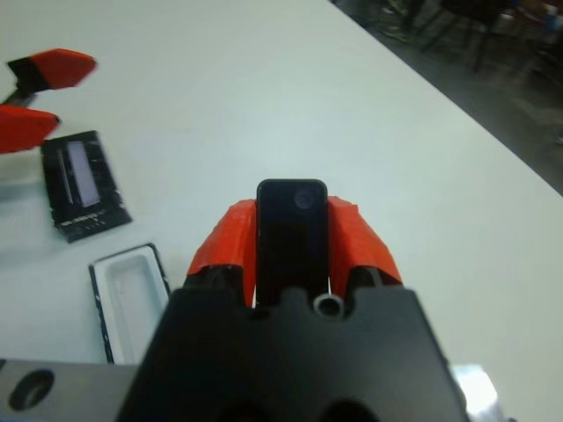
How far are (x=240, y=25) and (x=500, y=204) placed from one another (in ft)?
1.751

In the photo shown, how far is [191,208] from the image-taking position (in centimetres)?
26.8

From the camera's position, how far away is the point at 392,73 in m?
0.496

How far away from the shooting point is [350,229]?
0.093 m

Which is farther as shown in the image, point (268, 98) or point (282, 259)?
point (268, 98)

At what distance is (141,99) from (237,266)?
36.3 cm

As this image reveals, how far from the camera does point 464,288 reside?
27.5cm

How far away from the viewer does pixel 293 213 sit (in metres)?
0.114

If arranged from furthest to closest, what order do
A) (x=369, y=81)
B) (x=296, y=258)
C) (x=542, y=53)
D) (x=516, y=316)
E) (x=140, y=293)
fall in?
(x=542, y=53) > (x=369, y=81) > (x=516, y=316) > (x=140, y=293) > (x=296, y=258)

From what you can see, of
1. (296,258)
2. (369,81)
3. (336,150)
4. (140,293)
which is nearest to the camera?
(296,258)

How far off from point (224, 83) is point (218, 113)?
0.070 metres

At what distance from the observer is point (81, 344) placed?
0.192 meters

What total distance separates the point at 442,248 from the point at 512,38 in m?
3.602

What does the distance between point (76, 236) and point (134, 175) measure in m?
0.084

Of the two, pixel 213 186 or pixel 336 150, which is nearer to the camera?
pixel 213 186

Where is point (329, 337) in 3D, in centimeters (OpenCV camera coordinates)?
(0.8, 2.1, 5.1)

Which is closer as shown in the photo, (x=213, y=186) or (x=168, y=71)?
(x=213, y=186)

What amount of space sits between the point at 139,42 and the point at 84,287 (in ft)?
1.296

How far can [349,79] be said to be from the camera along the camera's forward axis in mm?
455

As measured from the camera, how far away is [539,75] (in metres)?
2.433

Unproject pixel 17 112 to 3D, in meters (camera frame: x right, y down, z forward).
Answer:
(-0.189, -0.080, 0.175)

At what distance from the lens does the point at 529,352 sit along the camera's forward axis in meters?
0.250

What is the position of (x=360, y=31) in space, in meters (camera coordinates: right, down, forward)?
(0.154, -0.431, 0.572)
